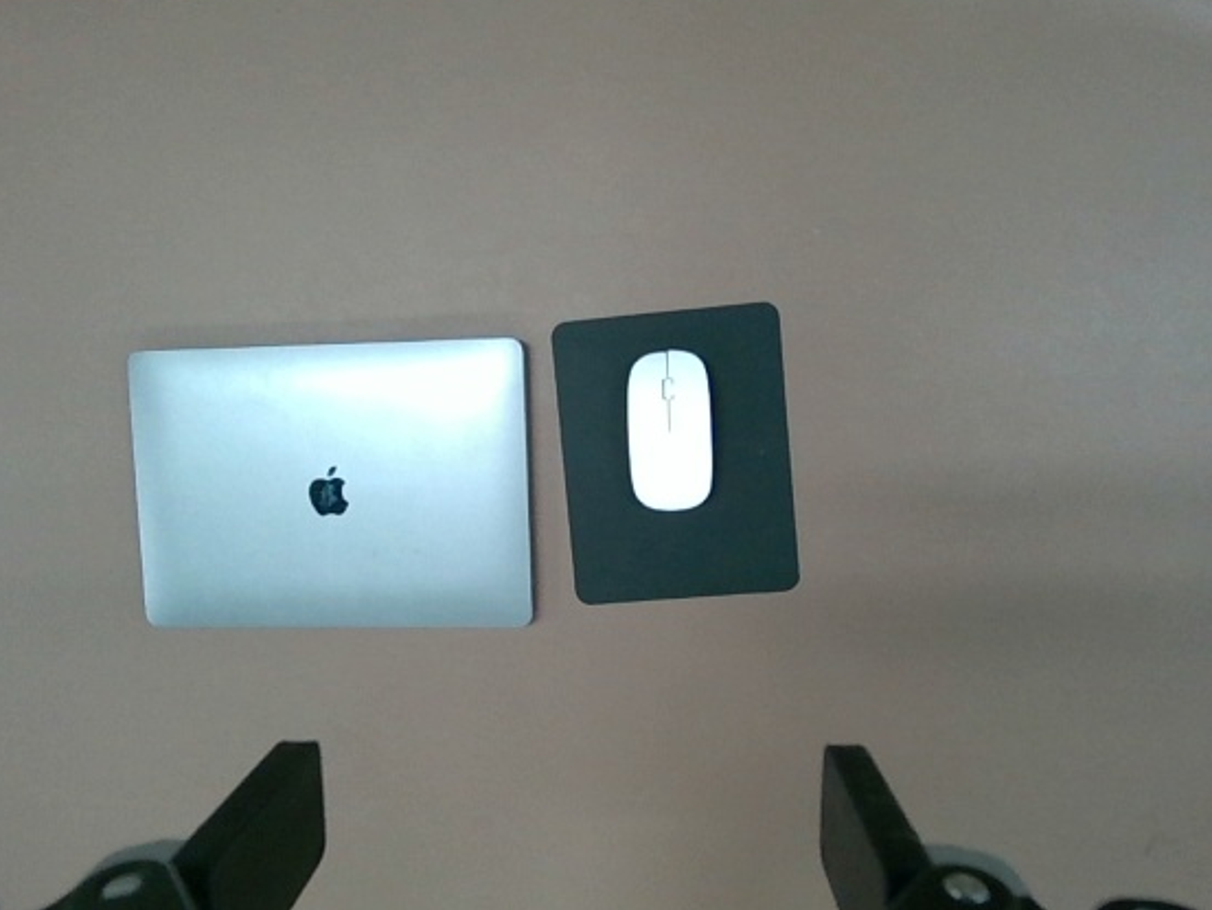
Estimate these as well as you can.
Operator: To centre the silver laptop in the photo, should the silver laptop be slid left or right, as seen from the camera?
Robot: Right
Operator: Compared with the white mouse, is the silver laptop the object that calls for a narrower grip from the robot hand?
Robot: No
Operator: Were the wrist camera rolled upside down about its lens axis, would the white mouse show up to the left or right of the silver laptop?
Robot: Left
Operator: Compared with the silver laptop, is the white mouse the object that calls for a narrower grip from the robot hand?
Robot: Yes
